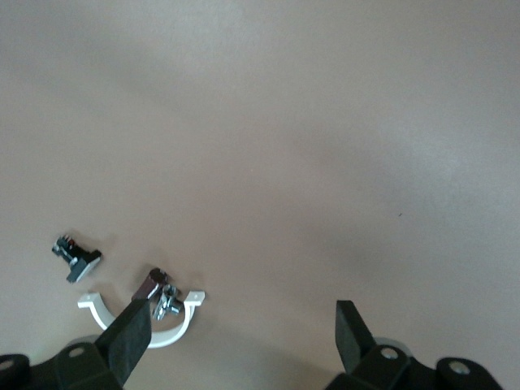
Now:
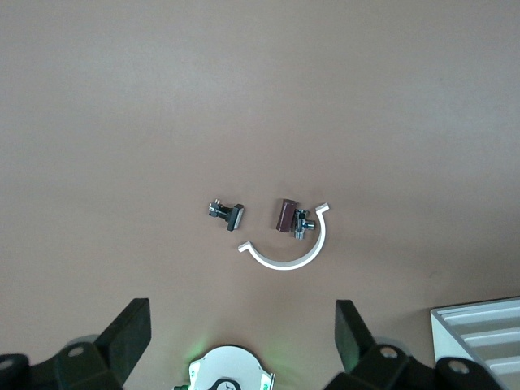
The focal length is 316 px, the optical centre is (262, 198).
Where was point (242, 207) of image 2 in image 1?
[99, 256]
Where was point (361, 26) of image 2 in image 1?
[328, 104]
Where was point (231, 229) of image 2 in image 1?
[73, 280]
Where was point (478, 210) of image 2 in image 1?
hidden
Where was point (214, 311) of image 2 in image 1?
[39, 346]
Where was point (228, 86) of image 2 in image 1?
[121, 104]
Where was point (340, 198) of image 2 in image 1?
[222, 291]
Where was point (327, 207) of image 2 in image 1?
[199, 302]
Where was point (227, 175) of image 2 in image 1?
[90, 213]
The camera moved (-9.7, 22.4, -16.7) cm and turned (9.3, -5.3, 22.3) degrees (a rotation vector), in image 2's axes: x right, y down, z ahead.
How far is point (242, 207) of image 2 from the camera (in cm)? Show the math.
In image 1: (99, 256)
Lens distortion: small
Without the rotation = (99, 256) rotated by (-9.3, 5.3, -22.3) degrees = (170, 361)
Disparity in y = 361 − 207 = 154 px
Pixels from centre = 361 − 198 = 163 px
Depth = (focal length × move down − pixels from centre × move ahead) ÷ disparity = (316 × 22.4 − 163 × (-16.7)) ÷ 154 = (7078.4 − (-2722.1)) ÷ 154 = 9800.5 ÷ 154 = 63.6 cm
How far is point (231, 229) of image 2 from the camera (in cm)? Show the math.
In image 1: (73, 280)
Lens distortion: small
Without the rotation = (73, 280) rotated by (-9.3, 5.3, -22.3) degrees = (153, 395)
Disparity in y = 395 − 229 = 166 px
Pixels from centre = 395 − 198 = 197 px
Depth = (focal length × move down − pixels from centre × move ahead) ÷ disparity = (316 × 22.4 − 197 × (-16.7)) ÷ 166 = (7078.4 − (-3289.9)) ÷ 166 = 10368.3 ÷ 166 = 62.5 cm
